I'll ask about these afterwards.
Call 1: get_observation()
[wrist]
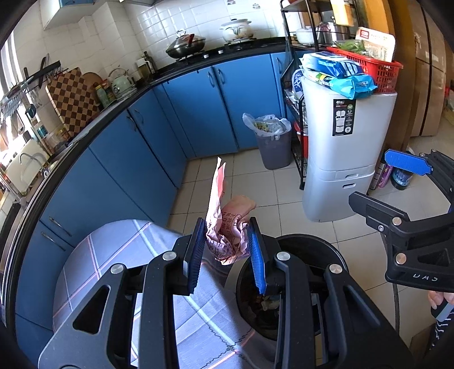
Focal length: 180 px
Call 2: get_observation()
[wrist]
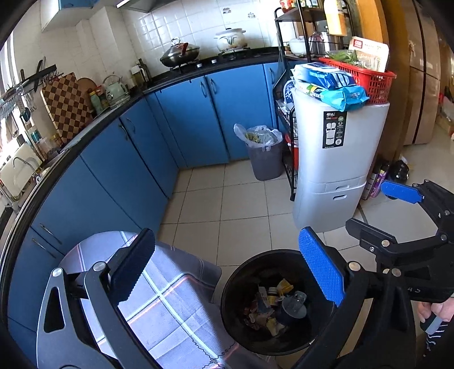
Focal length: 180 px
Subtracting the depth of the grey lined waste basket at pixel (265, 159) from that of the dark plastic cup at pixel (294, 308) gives -28.6 in.
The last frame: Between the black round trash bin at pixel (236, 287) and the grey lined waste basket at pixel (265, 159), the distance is 34.8 in.
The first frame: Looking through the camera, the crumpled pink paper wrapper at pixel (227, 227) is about 4.0 in away.
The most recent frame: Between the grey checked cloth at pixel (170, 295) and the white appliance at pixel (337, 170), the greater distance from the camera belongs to the white appliance.
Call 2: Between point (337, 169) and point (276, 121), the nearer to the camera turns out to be point (337, 169).
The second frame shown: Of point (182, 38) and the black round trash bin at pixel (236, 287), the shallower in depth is the black round trash bin at pixel (236, 287).
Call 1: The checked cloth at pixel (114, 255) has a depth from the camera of 12.7 in.
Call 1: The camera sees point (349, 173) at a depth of 23.5 in.
